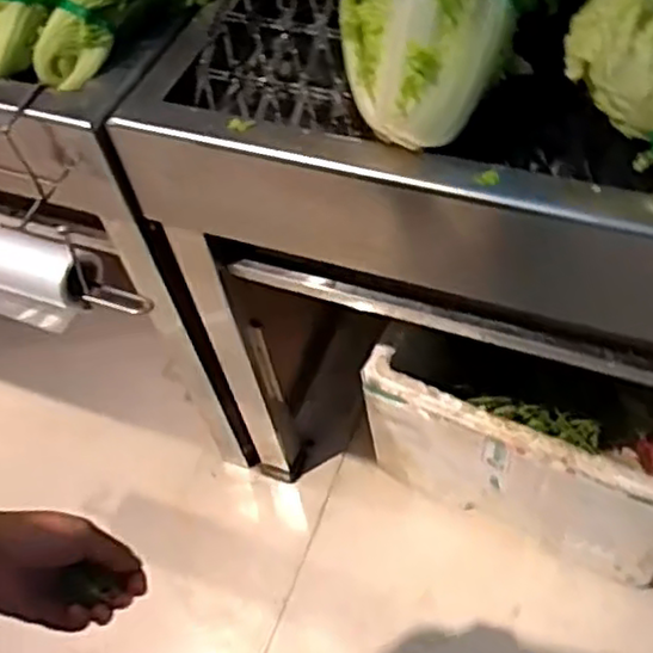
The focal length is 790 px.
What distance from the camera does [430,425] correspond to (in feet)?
3.701

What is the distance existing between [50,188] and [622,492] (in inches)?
30.23

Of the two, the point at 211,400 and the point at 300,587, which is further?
the point at 211,400

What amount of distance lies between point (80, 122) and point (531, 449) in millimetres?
685

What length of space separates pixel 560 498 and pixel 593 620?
0.783 ft

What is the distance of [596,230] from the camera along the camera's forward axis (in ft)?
2.026

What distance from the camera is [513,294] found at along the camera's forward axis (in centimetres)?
73.6

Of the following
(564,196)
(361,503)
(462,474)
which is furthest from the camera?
(361,503)

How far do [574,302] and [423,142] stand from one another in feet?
0.679

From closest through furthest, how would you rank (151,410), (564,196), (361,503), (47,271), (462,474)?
(564,196) → (47,271) → (462,474) → (361,503) → (151,410)

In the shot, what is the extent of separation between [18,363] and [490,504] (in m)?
0.948

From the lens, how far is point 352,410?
1.456 m

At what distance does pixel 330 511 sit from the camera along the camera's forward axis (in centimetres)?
138.3

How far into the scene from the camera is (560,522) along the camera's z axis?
4.008 feet

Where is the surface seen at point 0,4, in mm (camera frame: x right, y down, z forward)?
(-331, -328, 785)

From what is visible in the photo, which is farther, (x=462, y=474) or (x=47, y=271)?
(x=462, y=474)

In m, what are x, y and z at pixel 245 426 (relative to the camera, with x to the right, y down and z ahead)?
(-0.136, 0.165, 1.388)

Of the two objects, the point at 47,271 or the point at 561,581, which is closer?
the point at 47,271

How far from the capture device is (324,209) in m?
0.722

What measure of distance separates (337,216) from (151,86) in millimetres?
222

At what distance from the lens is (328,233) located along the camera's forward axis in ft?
2.461

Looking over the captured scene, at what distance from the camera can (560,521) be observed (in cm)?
121.8

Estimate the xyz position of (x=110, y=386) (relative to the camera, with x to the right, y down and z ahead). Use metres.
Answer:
(-0.414, 0.109, 1.576)
